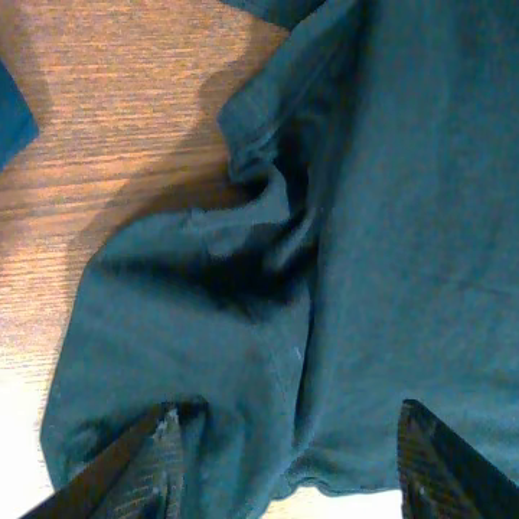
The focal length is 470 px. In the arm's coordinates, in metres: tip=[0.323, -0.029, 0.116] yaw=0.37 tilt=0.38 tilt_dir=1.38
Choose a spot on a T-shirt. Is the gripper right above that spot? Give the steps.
T-shirt: at (479, 260)
Going straight down, the gripper lands at: (237, 301)
Offset right in the picture: about 0.124 m
Offset up in the picture: about 0.014 m
Picture right, in the arm's axes = (cos(yaw), sin(yaw)) = (cos(0.37), sin(0.37)) = (0.932, 0.362)
Picture up, in the arm's axes = (-sin(yaw), cos(yaw)) = (-0.362, 0.932)
Move = offset right * picture right + offset up * picture up = 0.124 * (0.932, 0.362) + 0.014 * (-0.362, 0.932) = (0.111, 0.058) m
Target = tip + move = (0.323, -0.029) + (0.111, 0.058) = (0.434, 0.029) m
Length of the move = sqrt(0.111^2 + 0.058^2) = 0.125 m
Lined up (within 0.02 m)? 0.125 >= 0.02, so no
